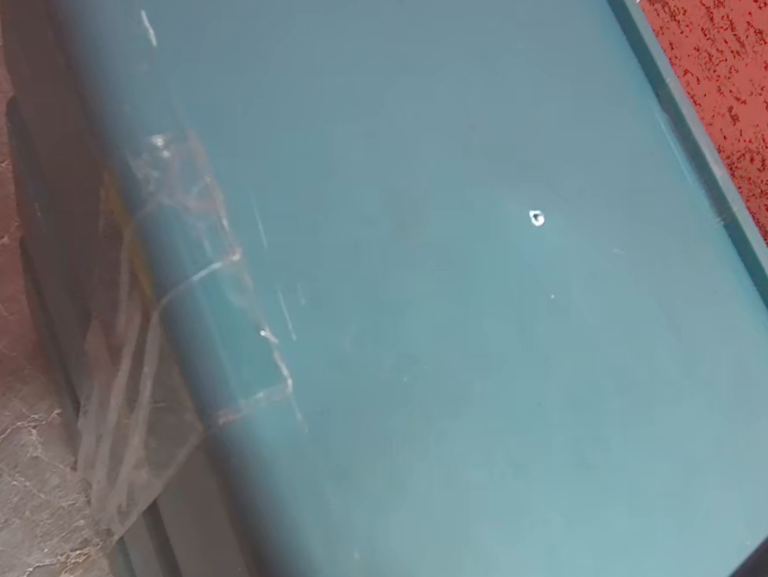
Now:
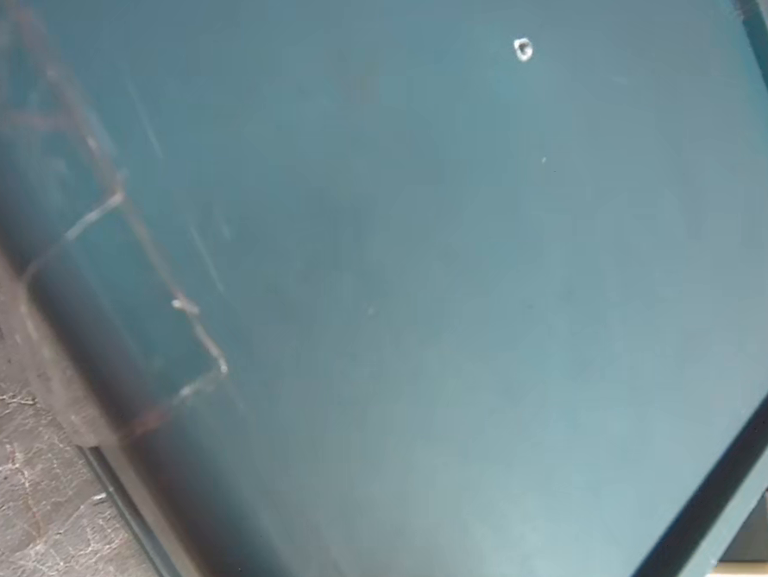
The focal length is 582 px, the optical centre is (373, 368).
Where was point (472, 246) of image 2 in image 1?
[671, 472]
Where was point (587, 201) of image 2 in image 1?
[736, 431]
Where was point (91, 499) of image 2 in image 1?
out of view
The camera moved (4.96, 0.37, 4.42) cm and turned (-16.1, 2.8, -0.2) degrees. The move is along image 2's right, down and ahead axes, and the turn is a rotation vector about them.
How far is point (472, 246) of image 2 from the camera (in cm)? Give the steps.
In image 1: (671, 472)
Lens distortion: small, but non-square pixels can throw off triangulation
Estimated depth ≈ 10.7 cm
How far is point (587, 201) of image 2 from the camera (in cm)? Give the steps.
In image 1: (736, 431)
Lens distortion: small, but non-square pixels can throw off triangulation
Estimated depth ≈ 12.5 cm
